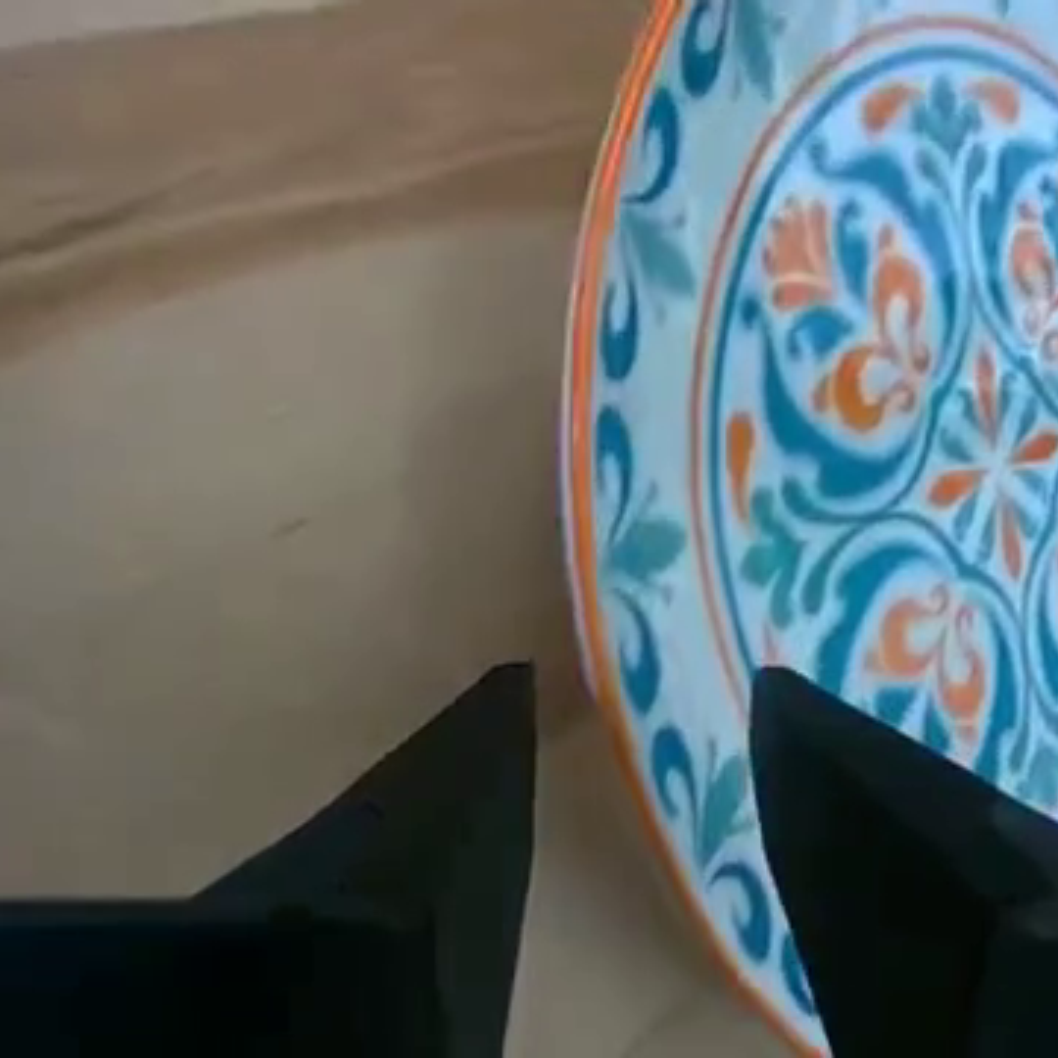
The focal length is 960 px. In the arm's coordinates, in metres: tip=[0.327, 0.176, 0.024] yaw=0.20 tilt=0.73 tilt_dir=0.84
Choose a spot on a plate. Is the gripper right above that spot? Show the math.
Plate: pixel (947, 442)
Going straight down, the gripper lands at: (645, 704)
Error right in the picture ≈ 0.068 m
Error up in the picture ≈ 0.037 m
Picture right, in the arm's axes = (cos(yaw), sin(yaw)) = (cos(0.20), sin(0.20)) = (0.980, 0.199)
Picture up, in the arm's axes = (-sin(yaw), cos(yaw)) = (-0.199, 0.980)
Move = error right × picture right + error up × picture up = 0.068 × (0.980, 0.199) + 0.037 × (-0.199, 0.980) = (0.059, 0.050) m
Goal = tip + move = (0.327, 0.176) + (0.059, 0.050) = (0.386, 0.226) m
Length of the move = √(0.059² + 0.050²) = 0.077 m
Lined up (within 0.02 m)? 0.077 ≥ 0.02, so no
